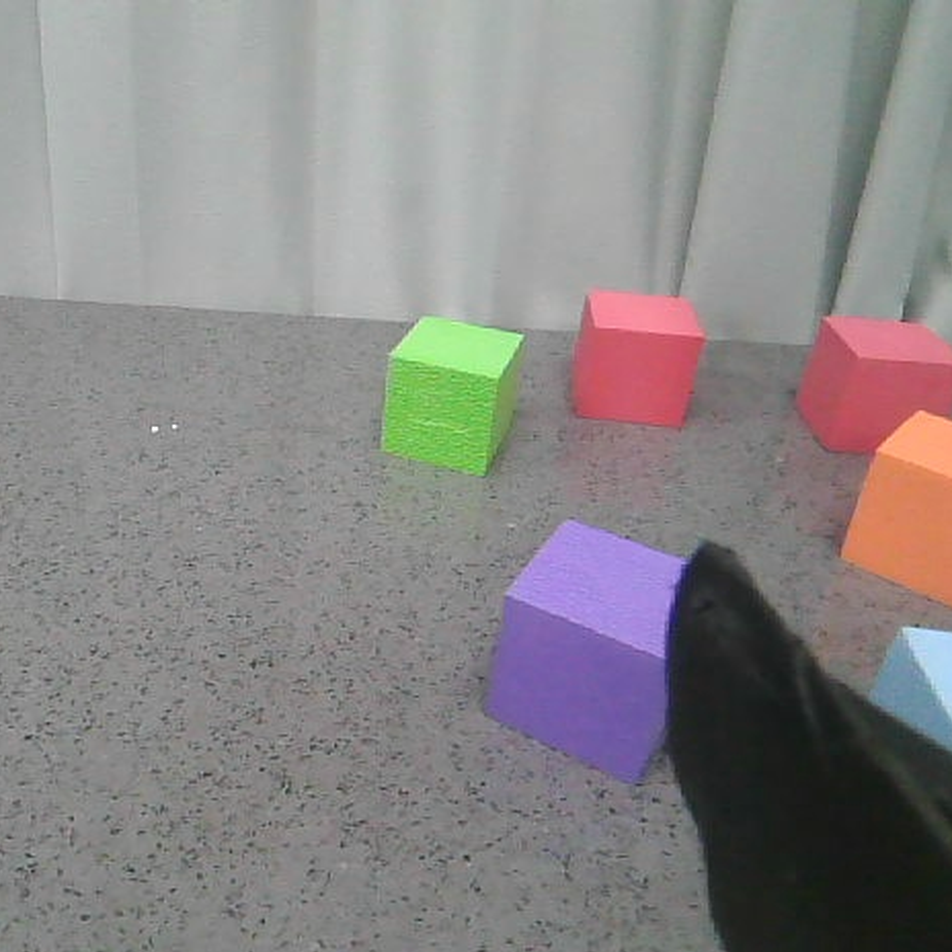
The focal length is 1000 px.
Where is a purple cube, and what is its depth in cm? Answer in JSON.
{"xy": [579, 651], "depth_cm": 35.0}
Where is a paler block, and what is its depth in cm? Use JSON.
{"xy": [452, 374], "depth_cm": 52.2}
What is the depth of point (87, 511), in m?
0.50
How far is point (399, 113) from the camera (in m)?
0.67
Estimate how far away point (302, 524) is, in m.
0.50
